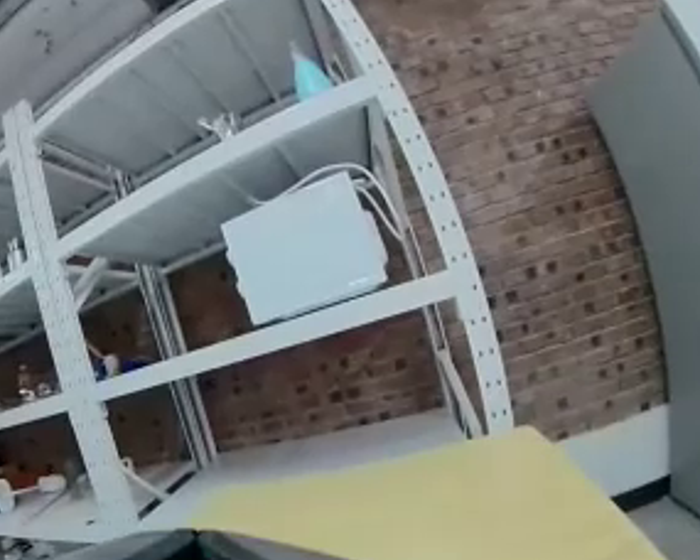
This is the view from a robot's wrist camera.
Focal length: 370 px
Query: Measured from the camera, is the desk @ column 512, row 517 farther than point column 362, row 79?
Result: No
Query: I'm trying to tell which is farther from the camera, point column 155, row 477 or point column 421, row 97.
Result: point column 421, row 97
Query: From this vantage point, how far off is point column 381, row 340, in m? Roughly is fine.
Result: 1.4
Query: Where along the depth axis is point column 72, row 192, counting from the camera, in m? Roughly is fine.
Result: 1.2
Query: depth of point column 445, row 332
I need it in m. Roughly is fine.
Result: 1.3
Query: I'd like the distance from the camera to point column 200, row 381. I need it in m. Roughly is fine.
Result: 1.4
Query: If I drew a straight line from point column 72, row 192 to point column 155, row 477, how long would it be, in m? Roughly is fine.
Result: 1.2
